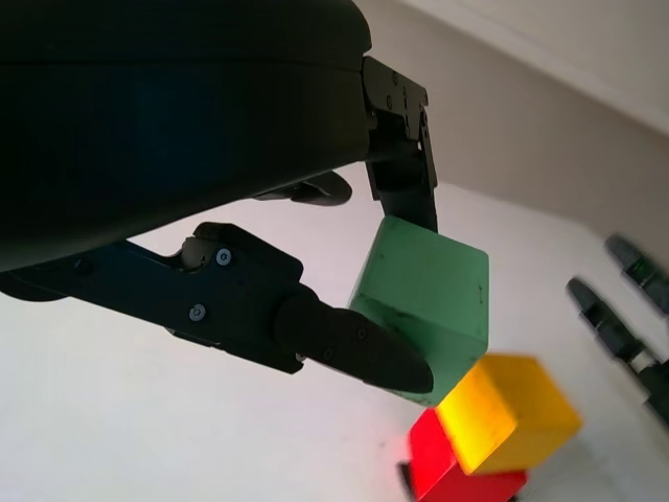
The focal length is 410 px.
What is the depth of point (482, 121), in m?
0.579
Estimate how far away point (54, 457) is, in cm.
18.9
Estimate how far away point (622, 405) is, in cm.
37.4
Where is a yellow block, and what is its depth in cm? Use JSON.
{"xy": [506, 411], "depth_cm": 19.2}
